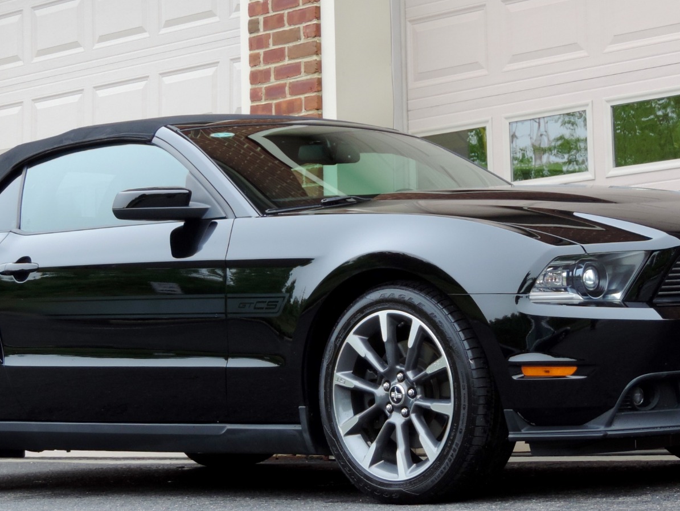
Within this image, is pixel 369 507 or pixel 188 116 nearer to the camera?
pixel 369 507

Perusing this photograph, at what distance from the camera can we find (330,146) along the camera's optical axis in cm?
585

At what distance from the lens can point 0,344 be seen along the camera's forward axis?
5.95m

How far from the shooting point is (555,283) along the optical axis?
4479 mm

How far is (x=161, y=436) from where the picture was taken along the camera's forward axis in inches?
213

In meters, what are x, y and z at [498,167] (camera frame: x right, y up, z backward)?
(0.90, 0.49, -8.43)

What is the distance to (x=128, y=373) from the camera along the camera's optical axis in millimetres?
5479

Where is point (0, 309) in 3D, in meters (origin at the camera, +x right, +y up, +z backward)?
(-1.35, -0.21, -5.93)

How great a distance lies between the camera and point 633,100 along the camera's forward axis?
782 centimetres

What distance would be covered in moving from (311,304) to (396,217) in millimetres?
414

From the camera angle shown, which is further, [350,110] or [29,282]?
[350,110]

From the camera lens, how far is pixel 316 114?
28.4ft

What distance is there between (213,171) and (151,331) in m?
0.62

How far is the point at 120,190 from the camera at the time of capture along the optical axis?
5.83 metres

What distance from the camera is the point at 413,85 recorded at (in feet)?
29.1

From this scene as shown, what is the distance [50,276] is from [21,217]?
1.83 ft

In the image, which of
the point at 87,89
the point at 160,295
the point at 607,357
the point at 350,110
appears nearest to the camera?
the point at 607,357

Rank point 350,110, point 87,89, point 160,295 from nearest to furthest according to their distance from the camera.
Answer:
point 160,295, point 350,110, point 87,89

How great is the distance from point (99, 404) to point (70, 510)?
433 mm

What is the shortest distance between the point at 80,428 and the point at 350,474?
1.35 meters

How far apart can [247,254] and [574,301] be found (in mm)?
1237

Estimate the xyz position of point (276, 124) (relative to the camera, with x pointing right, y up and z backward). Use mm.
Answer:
(-255, 526, -6005)
